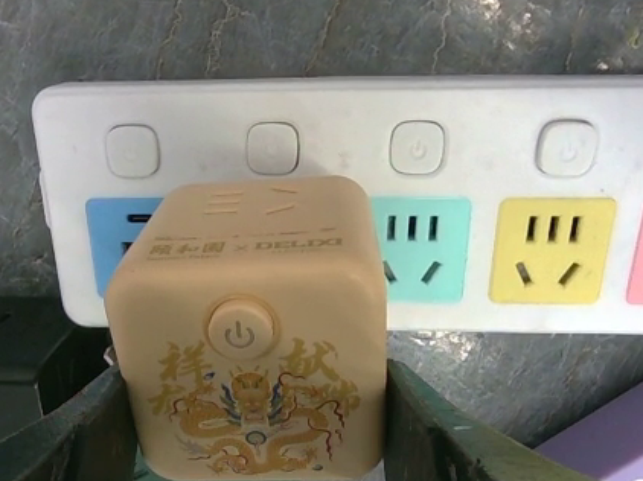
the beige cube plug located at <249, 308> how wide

5.5 cm

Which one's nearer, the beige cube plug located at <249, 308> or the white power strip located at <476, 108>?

the beige cube plug

